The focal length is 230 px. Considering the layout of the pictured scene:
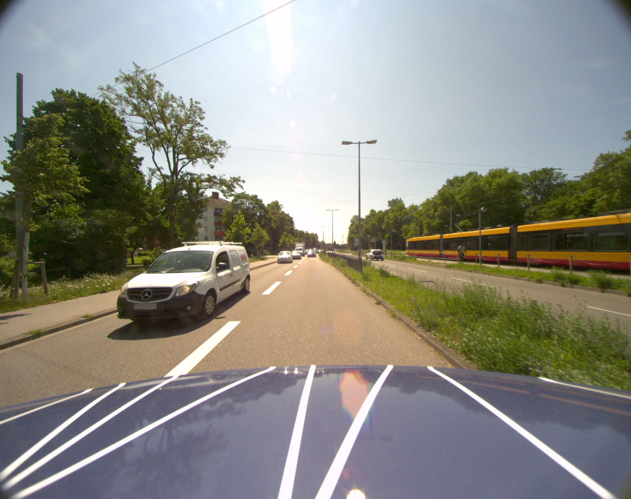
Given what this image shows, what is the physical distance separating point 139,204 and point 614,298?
2855 centimetres

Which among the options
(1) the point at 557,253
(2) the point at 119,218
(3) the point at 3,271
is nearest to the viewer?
(3) the point at 3,271

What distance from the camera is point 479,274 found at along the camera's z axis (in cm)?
1456

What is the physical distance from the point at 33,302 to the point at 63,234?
270 inches

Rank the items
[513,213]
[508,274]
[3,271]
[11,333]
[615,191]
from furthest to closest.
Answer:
[513,213], [615,191], [508,274], [3,271], [11,333]

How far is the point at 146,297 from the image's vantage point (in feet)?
14.6

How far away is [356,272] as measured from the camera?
1309cm

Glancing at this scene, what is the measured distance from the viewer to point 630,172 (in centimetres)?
3708

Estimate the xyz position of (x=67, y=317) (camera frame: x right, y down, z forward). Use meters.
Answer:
(-6.34, 1.74, 5.74)

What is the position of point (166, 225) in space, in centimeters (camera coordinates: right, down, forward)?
(-1539, -241, 2347)

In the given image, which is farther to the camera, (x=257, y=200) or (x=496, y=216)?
(x=496, y=216)

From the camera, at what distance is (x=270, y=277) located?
14.1m

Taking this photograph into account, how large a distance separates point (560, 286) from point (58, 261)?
76.6 ft

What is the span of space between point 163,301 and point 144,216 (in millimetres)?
19492

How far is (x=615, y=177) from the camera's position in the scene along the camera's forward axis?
38206 mm

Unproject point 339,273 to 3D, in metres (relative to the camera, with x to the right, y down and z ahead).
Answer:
(1.55, 1.60, 15.29)

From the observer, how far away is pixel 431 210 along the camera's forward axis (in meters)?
78.2

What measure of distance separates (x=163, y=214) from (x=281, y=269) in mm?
16082

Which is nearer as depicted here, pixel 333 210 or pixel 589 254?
pixel 589 254

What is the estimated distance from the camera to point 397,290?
802 centimetres

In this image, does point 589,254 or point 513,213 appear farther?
point 513,213

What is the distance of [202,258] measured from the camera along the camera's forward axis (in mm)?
5982

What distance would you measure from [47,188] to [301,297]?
322 inches
